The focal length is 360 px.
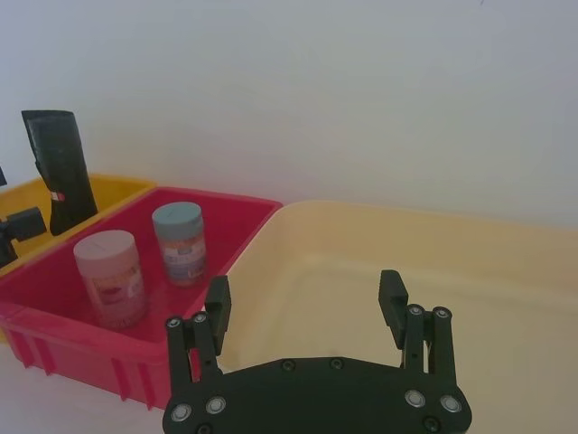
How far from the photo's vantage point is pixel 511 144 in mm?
351

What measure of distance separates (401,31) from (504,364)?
307 millimetres

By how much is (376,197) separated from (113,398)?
322 mm

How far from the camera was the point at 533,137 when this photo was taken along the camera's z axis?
343mm

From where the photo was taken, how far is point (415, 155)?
38.4 cm

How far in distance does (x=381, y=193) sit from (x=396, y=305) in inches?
10.74

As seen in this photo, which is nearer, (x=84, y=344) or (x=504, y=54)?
(x=84, y=344)

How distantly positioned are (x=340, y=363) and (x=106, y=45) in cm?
47.9

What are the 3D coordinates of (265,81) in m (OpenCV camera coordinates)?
(-0.028, -0.151, 0.396)

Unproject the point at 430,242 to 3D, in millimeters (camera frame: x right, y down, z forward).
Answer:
(148, 27, 375)

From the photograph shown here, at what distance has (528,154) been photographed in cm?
35.1

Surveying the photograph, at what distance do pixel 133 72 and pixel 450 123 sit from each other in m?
0.377

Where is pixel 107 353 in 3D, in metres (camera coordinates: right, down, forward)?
(-0.111, 0.083, 0.214)

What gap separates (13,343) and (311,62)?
0.360 metres

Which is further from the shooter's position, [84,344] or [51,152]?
[51,152]

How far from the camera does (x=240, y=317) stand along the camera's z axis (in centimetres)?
29.5

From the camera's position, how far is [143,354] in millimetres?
209

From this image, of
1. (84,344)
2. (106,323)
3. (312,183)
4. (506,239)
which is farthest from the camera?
(312,183)

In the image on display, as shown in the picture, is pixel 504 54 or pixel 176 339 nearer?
pixel 176 339

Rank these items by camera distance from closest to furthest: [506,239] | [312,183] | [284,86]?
[506,239], [284,86], [312,183]

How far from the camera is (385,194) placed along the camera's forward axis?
1.357ft

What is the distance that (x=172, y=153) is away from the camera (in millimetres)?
475

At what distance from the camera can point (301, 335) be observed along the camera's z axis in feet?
1.028
